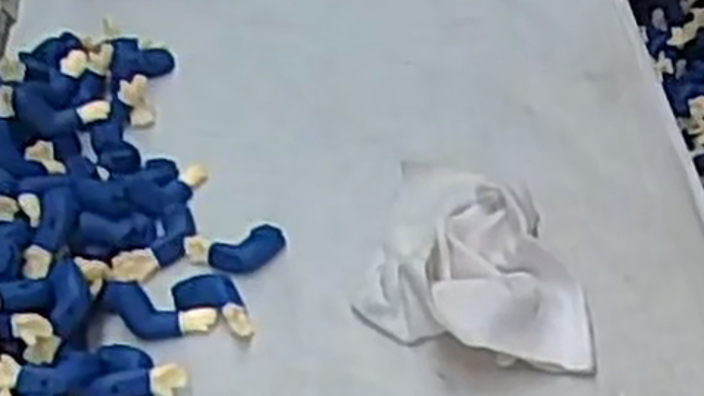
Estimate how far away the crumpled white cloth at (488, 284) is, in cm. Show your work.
Opposite edges: (353, 302), (595, 350)
True span: about 6.8 cm
Span in pixels = sqrt((595 - 353)^2 + (350 - 302)^2) = 247 px
Focal length: about 1150 px
Depth = focal length * true span / span in pixels = 1150 * 6.8 / 247 = 31.7 cm
